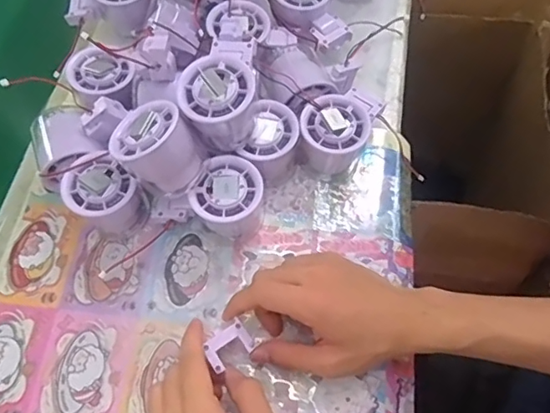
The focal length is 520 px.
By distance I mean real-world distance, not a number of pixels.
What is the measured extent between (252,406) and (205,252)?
142 mm

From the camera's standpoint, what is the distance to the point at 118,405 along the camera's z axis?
1.285ft

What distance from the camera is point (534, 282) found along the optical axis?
778mm

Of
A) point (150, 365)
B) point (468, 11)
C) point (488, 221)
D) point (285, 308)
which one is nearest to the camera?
point (285, 308)

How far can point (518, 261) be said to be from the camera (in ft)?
2.50

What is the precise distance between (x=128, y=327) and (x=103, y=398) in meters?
0.06

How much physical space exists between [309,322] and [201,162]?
15.2 centimetres

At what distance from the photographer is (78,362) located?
404mm

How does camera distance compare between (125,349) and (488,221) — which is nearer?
(125,349)

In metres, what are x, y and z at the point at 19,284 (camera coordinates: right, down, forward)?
(-0.209, 0.064, 0.430)

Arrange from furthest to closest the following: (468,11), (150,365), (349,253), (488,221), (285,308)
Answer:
1. (468,11)
2. (488,221)
3. (349,253)
4. (150,365)
5. (285,308)

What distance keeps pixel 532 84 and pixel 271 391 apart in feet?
2.16

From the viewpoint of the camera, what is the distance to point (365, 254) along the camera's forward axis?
44.8cm

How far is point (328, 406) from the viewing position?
39.3cm

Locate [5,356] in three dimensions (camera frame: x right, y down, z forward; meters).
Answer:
(-0.207, 0.115, 0.403)

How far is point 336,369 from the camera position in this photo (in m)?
0.38

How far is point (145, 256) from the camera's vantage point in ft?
1.46

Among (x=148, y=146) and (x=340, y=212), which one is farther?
(x=340, y=212)

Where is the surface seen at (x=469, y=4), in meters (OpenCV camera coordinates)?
(0.313, -0.325, 0.845)

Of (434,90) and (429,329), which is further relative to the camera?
(434,90)

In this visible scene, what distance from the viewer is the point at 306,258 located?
407 mm

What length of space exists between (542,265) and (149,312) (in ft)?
1.93

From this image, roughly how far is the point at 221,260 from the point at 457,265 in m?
0.49
